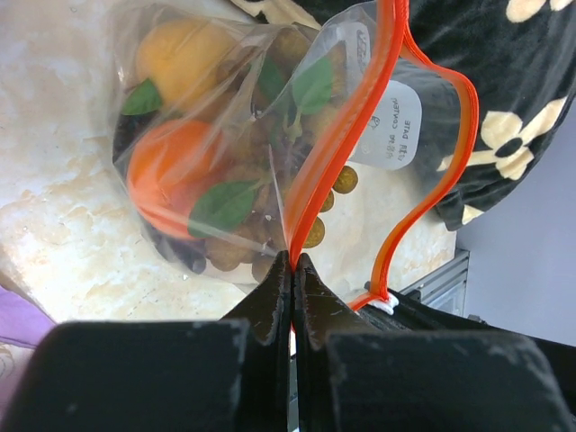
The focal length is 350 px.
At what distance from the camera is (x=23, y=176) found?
25.3 cm

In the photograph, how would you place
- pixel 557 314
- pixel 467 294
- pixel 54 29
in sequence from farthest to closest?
pixel 467 294 → pixel 557 314 → pixel 54 29

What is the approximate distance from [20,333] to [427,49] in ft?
1.380

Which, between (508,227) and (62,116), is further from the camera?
(508,227)

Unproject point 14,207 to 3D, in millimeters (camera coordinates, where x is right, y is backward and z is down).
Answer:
(-202, -253, -7)

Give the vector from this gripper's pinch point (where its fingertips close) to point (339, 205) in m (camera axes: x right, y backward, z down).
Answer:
(0.064, -0.340, -0.034)

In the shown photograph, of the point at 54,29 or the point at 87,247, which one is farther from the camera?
the point at 87,247

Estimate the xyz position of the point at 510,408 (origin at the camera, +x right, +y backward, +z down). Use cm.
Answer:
(1.8, -2.9, 1.6)

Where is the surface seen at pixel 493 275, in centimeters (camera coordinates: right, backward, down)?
(44.3, -76.8, 13.1)

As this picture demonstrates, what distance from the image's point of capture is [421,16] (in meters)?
0.306

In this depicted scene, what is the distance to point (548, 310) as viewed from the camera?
0.700 m

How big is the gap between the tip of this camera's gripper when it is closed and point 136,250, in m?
0.220

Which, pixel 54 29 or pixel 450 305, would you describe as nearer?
pixel 54 29

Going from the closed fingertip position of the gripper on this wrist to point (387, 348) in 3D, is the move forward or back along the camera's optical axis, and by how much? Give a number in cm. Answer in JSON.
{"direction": "back", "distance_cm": 11.7}

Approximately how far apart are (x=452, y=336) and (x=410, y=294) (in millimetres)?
663

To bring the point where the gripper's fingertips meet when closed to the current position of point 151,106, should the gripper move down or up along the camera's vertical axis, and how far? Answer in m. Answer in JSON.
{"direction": "up", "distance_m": 0.109}

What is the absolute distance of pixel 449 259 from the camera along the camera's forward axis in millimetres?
746

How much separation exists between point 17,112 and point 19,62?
3.4 cm

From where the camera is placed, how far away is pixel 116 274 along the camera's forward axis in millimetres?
309

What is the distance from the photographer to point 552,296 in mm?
690

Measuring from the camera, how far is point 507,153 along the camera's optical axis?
45.4cm

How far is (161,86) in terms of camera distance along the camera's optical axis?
281mm

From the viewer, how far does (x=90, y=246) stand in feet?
0.953

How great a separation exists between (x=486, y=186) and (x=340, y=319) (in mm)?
530

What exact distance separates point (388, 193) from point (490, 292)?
0.425m

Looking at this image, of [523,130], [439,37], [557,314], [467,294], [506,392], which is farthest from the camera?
[467,294]

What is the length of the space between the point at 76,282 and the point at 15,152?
0.360 feet
